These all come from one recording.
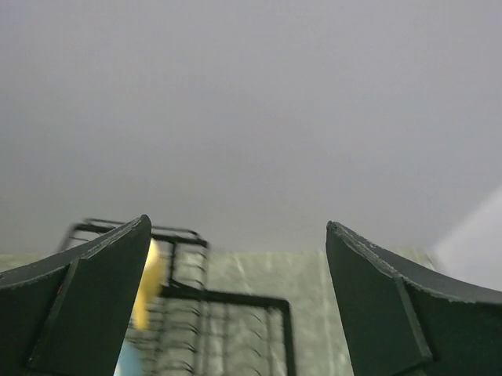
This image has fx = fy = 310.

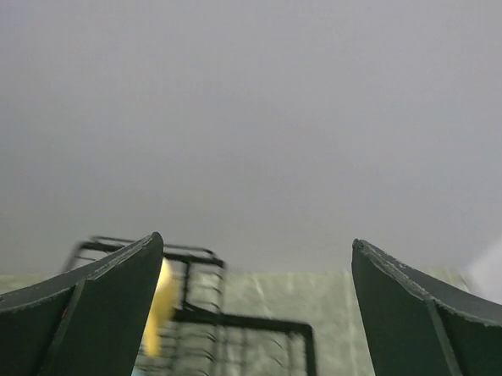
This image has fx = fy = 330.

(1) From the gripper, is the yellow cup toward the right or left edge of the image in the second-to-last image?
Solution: left
